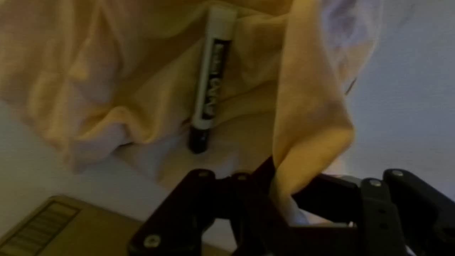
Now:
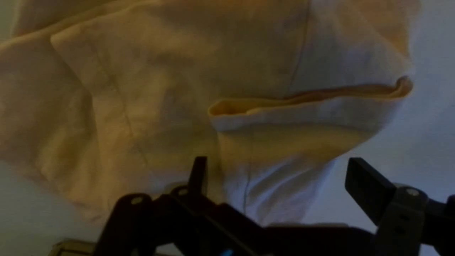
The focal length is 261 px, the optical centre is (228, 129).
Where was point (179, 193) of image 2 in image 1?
on the gripper
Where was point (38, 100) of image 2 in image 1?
[30, 42]
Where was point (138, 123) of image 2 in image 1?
[91, 53]
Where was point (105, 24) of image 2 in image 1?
out of view
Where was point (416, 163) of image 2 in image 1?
[369, 106]
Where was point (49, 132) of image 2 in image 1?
[38, 70]
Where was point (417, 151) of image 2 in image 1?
[366, 90]
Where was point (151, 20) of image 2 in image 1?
out of view
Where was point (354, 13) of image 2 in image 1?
out of view
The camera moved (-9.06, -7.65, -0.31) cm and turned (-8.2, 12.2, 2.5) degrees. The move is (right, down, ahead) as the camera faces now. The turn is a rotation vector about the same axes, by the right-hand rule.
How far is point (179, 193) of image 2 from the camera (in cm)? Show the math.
In image 1: it moves with the camera, so can't triangulate
Depth ≈ 11.3 cm
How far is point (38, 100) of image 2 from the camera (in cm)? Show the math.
In image 1: (30, 42)
Lens distortion: small
Without the rotation = (30, 42) rotated by (8.2, -12.2, -2.5) degrees = (-102, -16)
Shift in x = -102 − 38 = -140 px
Pixels from centre = -102 − 228 = -330 px
Depth = (focal length × move right − pixels from centre × move ahead) / shift = (261 × (-9.06) − (-330) × (-0.31)) / (-140) = (-2364.66 − 102.3) / (-140) = -2466.96 / (-140) = 17.6 cm
